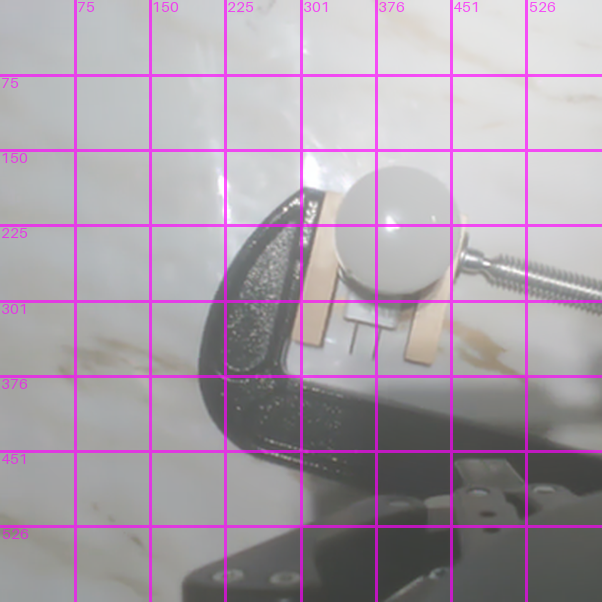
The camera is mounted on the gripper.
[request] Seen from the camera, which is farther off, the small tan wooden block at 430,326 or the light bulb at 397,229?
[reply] the small tan wooden block
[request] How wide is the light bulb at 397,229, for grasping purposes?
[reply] 47 millimetres
